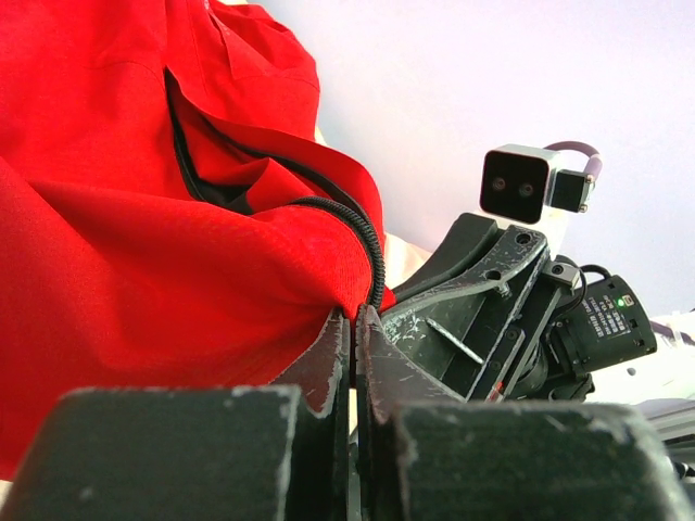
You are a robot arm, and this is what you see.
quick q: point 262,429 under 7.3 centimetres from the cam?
yep
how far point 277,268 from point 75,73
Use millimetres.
203
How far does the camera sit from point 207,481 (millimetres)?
30
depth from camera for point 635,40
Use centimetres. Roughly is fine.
56
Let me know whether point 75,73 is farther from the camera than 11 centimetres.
yep
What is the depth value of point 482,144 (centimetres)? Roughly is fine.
66
